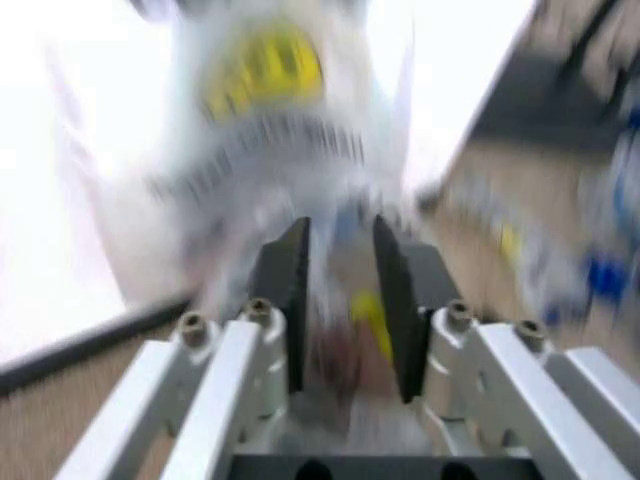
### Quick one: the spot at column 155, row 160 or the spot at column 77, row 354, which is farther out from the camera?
the spot at column 77, row 354

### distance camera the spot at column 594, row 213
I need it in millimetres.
around 846 mm

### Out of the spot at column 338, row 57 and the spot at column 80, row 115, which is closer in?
the spot at column 80, row 115

